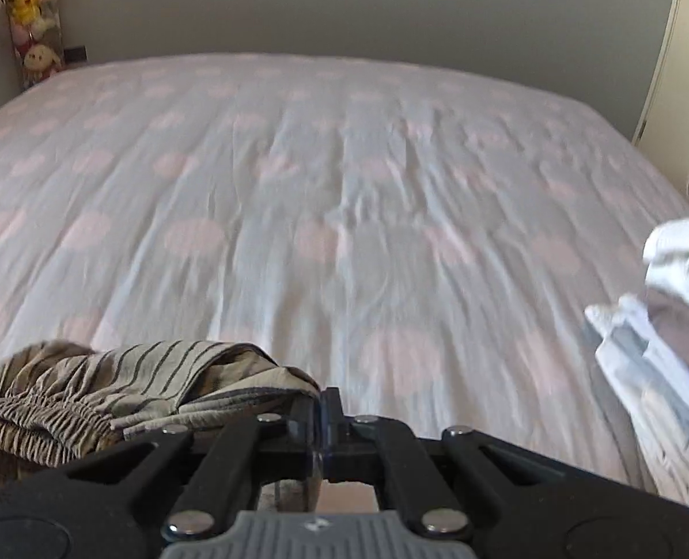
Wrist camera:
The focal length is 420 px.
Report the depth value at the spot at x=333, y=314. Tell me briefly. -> The spot at x=333, y=314 sits about 16.3 inches away.
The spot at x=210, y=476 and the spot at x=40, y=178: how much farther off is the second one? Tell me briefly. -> Roughly 19.4 inches farther from the camera.
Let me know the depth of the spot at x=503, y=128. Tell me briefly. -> Close to 32.8 inches.
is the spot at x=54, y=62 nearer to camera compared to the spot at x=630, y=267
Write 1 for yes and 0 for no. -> 0
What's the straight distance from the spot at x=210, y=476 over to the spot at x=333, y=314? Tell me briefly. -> Somewhere around 13.7 inches.
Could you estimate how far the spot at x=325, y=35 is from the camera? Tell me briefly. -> Roughly 65.8 inches.
